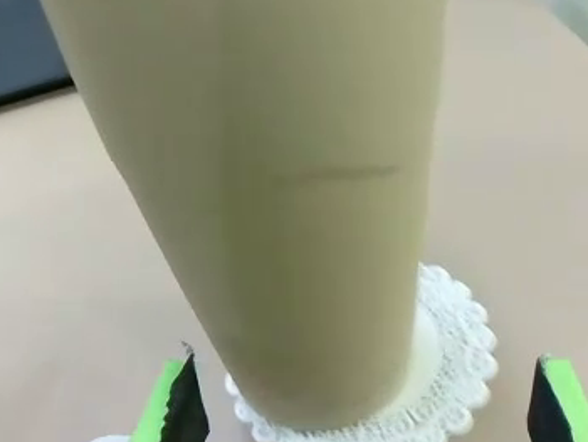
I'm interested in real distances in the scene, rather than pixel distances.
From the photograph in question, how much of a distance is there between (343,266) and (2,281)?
21.3 cm

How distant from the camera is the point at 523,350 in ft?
0.67

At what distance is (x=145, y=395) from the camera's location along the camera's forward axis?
0.709ft

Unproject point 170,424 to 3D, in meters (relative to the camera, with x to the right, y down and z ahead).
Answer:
(-0.025, 0.040, 0.116)

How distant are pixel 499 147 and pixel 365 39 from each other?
0.711ft

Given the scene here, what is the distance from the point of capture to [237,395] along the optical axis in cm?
20.9

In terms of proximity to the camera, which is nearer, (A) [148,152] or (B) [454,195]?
(A) [148,152]

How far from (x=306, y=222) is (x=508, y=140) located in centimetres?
20.9

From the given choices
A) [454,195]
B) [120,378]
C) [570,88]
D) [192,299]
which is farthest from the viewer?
[570,88]

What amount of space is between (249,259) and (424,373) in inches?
4.19

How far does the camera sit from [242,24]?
8.5 centimetres

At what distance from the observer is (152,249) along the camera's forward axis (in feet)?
0.90

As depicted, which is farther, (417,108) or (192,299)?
(192,299)

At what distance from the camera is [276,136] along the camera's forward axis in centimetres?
10.0

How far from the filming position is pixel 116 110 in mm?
104

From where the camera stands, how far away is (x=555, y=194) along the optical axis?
0.26m

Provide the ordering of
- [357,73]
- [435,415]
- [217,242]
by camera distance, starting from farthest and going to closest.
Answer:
[435,415]
[217,242]
[357,73]

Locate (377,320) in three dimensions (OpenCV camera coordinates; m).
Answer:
(0.020, 0.025, 0.150)

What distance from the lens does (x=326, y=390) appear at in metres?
0.17

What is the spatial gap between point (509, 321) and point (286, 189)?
14.0 cm

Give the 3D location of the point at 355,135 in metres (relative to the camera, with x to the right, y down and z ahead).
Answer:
(0.010, -0.015, 0.104)

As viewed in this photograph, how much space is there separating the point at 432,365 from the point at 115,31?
0.16 metres

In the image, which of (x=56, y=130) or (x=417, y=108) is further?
(x=56, y=130)
